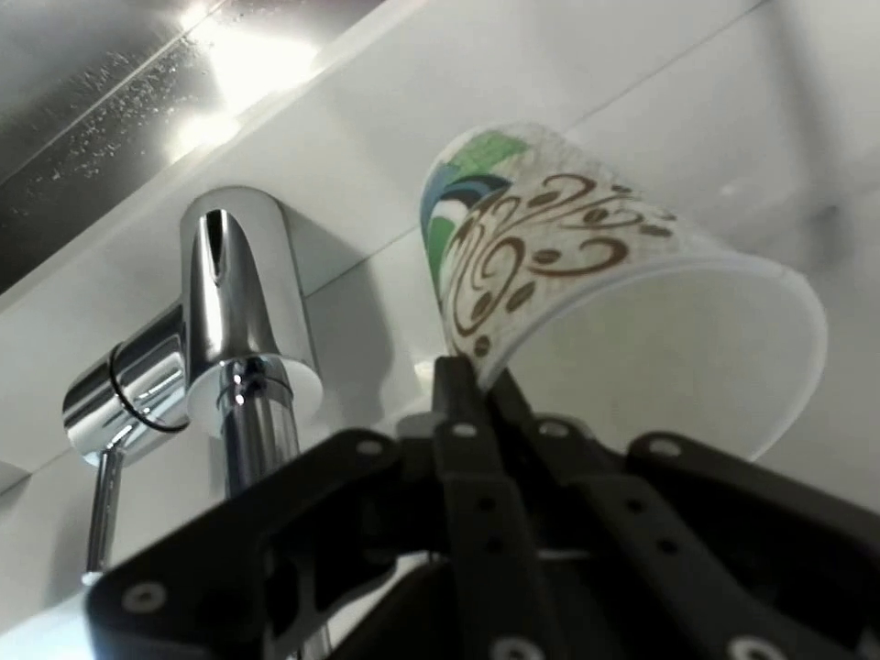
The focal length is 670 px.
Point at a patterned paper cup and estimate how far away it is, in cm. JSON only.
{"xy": [653, 331], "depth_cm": 19.1}
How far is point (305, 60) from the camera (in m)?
0.290
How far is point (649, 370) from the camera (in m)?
0.192
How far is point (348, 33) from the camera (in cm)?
28.2
